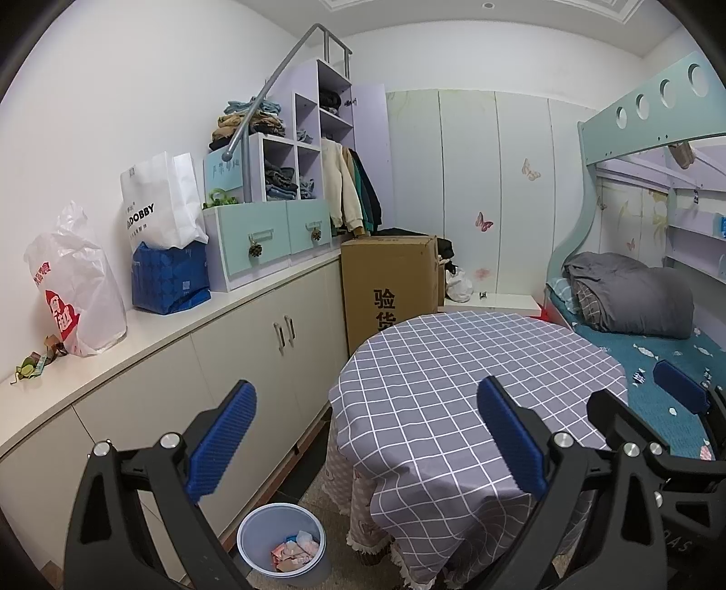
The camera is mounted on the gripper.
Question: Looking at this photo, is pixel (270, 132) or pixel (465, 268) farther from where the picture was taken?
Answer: I'd go with pixel (465, 268).

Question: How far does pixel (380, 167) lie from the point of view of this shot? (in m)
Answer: Close to 1.74 metres.

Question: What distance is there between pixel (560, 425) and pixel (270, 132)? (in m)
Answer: The distance is about 1.33 metres.

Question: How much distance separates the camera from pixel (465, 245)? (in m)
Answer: Close to 1.80 metres.

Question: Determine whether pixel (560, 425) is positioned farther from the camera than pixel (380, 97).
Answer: No

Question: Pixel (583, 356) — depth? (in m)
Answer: Roughly 0.45 metres.

